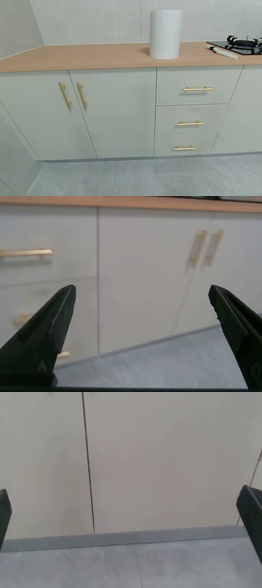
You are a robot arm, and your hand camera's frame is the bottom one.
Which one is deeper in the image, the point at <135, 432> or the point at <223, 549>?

the point at <223, 549>

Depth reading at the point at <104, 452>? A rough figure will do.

about 715mm

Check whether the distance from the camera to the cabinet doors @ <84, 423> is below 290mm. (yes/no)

no

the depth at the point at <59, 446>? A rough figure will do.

about 689mm

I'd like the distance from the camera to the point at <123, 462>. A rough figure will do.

about 743mm

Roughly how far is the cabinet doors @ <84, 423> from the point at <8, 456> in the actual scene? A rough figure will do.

about 191mm

